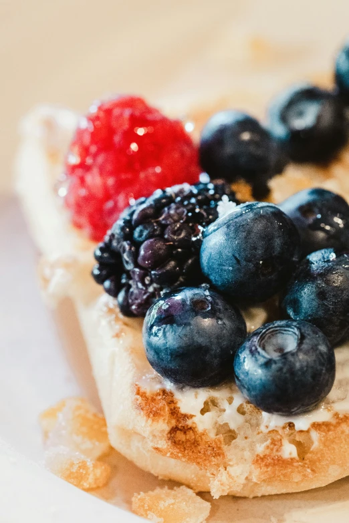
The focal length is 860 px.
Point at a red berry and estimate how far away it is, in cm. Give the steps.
Location: (124, 160)
Endpoints: (69, 208), (178, 120)
Span in pixels = √((178 - 69)² + (208 - 120)²) = 140 px
Real span ≈ 2.4 cm
Depth = focal length × real span / span in pixels = 860 × 2.4 / 140 = 14.7 cm
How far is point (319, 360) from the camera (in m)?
0.111
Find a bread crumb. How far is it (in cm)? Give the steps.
Location: (75, 427)
Endpoints: (43, 412), (109, 445)
Span in pixels = √((109 - 43)² + (445 - 412)²) = 74 px
Real span ≈ 1.2 cm
Depth = focal length × real span / span in pixels = 860 × 1.2 / 74 = 13.9 cm
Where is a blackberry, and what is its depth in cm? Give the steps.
Location: (158, 244)
Endpoints: (111, 295), (218, 180)
Span in pixels = √((218 - 111)² + (295 - 180)²) = 157 px
Real span ≈ 2.3 cm
Depth = focal length × real span / span in pixels = 860 × 2.3 / 157 = 12.6 cm
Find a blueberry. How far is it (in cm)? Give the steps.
Location: (192, 336)
Endpoints: (147, 312), (233, 359)
Span in pixels = √((233 - 147)² + (359 - 312)²) = 98 px
Real span ≈ 1.3 cm
Depth = focal length × real span / span in pixels = 860 × 1.3 / 98 = 11.4 cm
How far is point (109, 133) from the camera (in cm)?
14.9
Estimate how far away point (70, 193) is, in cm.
15.3
